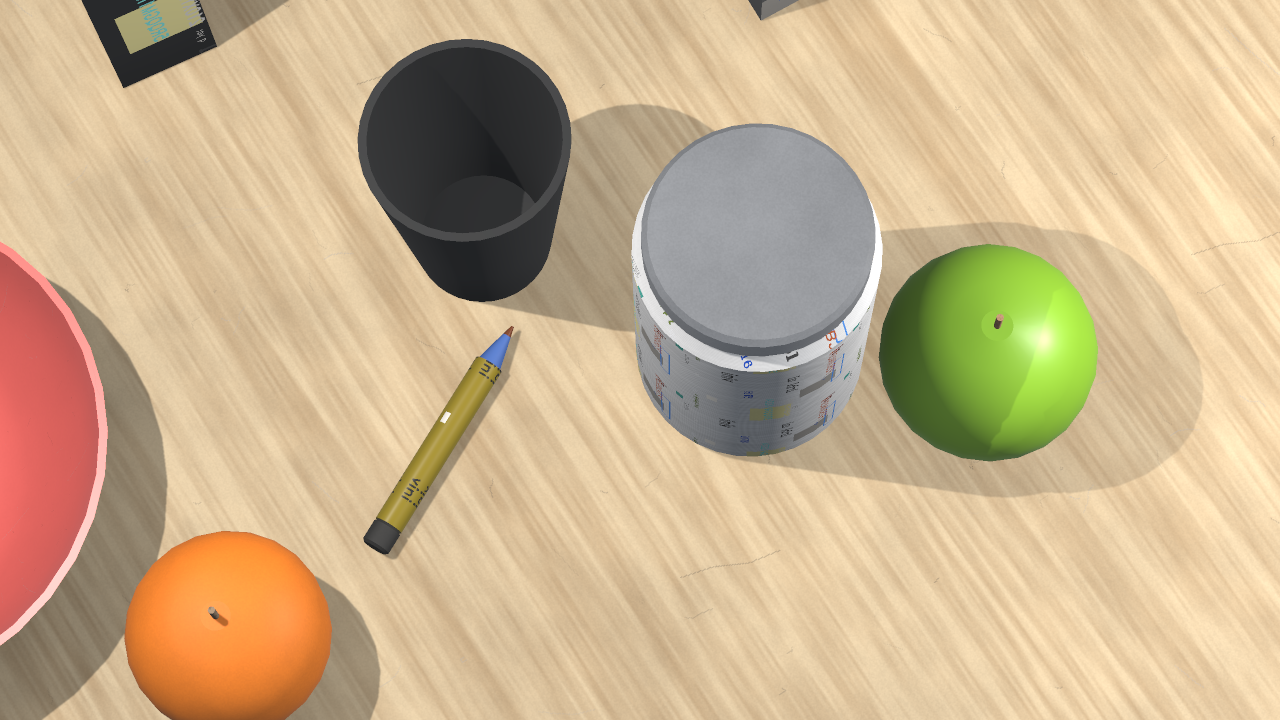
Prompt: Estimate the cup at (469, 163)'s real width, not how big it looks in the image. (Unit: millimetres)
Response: 71

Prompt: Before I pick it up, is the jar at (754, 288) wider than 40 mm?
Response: Yes

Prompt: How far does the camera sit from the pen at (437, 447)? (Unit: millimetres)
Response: 1176

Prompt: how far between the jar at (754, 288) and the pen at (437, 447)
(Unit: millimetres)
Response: 175

